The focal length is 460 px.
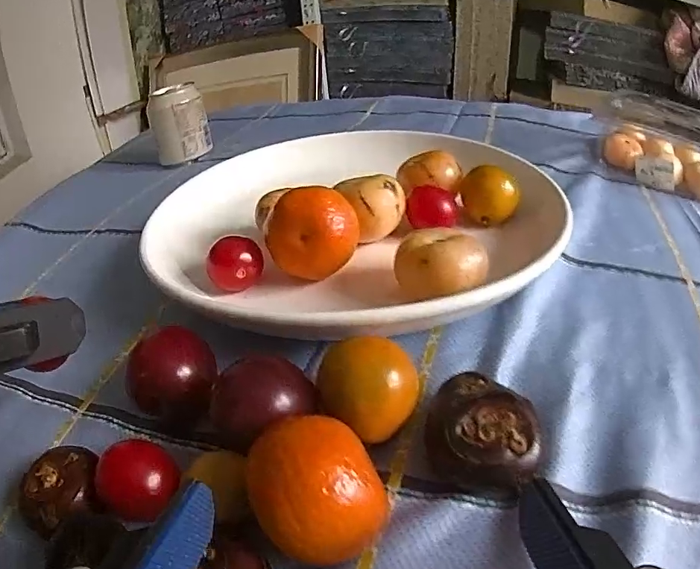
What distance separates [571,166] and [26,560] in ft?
1.59

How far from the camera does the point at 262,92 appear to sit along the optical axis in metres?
1.33

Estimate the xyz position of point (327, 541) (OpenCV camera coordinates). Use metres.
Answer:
(-0.006, 0.068, 0.108)

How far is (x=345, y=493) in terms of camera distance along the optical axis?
0.369 feet

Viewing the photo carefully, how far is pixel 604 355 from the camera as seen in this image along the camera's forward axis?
0.627 ft

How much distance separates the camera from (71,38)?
114.9cm

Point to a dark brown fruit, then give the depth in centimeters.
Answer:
[481, 431], 14.2 centimeters

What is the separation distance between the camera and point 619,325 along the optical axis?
0.21 m

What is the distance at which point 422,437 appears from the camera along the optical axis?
16.5 centimetres

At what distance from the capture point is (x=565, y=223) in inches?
8.83

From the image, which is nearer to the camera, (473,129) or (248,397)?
(248,397)

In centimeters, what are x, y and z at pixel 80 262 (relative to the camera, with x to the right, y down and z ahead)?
(-21.6, -2.6, 32.4)

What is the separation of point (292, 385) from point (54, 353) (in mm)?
82

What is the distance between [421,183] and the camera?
10.95 inches

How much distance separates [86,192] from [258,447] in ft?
1.53

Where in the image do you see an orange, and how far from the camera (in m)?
(318, 487), 0.112 m

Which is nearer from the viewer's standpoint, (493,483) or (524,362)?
(493,483)

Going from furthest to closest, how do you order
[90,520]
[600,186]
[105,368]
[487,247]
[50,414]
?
[600,186]
[487,247]
[105,368]
[50,414]
[90,520]
